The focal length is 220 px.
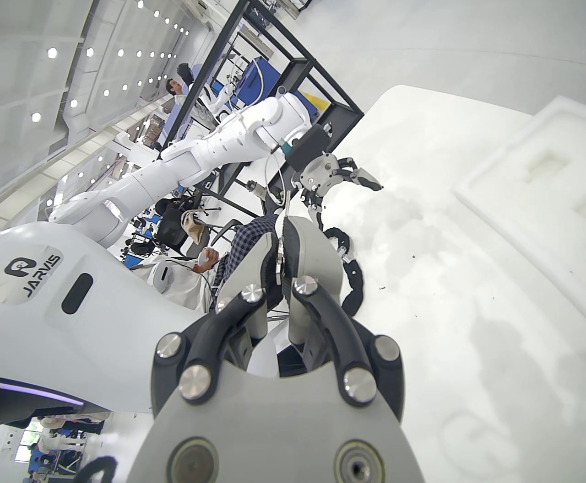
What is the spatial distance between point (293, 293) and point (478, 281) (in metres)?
0.37

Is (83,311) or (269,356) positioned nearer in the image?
(83,311)

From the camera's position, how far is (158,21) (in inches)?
184.69

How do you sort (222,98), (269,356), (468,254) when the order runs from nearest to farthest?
(468,254), (269,356), (222,98)

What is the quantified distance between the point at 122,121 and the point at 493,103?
22.889ft

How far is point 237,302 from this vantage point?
0.261 feet

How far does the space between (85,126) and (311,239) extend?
716.9 cm

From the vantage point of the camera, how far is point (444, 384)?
0.30m

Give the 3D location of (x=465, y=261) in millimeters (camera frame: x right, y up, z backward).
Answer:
(289, -47, -340)

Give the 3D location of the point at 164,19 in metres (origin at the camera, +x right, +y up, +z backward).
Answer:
(-2.943, 5.120, -4.781)

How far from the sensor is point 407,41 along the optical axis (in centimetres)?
170.8

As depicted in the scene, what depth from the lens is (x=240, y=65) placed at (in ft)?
12.24

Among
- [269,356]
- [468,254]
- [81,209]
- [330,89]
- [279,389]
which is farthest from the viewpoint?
[330,89]

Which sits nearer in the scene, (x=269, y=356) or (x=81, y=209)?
(x=81, y=209)

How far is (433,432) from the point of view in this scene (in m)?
0.28

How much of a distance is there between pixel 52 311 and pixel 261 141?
0.43 m

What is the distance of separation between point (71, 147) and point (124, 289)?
632.9 cm

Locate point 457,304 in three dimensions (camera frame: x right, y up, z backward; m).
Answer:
(0.264, -0.111, -0.327)

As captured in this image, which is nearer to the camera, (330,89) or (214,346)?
(214,346)

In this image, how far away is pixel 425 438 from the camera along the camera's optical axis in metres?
0.28

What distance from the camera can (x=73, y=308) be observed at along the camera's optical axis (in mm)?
288

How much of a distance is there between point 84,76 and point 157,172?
6.14 metres

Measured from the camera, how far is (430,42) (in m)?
1.49
